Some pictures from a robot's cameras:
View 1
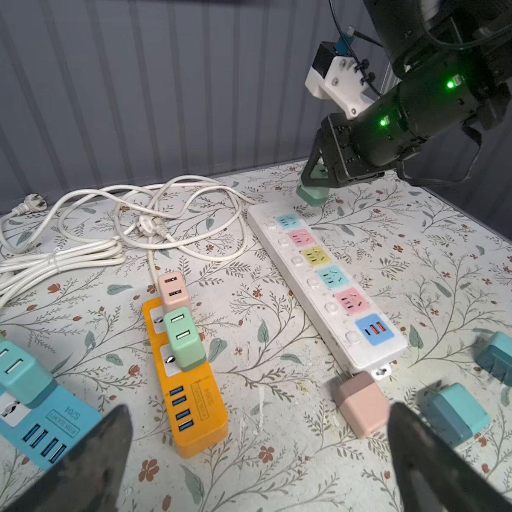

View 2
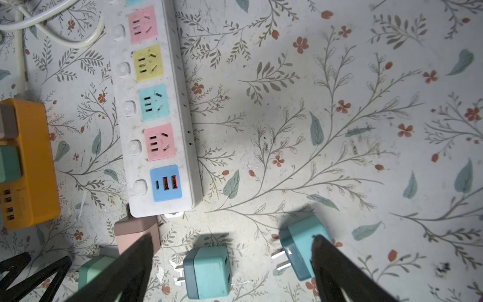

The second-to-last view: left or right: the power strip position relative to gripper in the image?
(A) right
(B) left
(A) right
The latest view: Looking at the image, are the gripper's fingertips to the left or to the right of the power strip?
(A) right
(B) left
(A) right
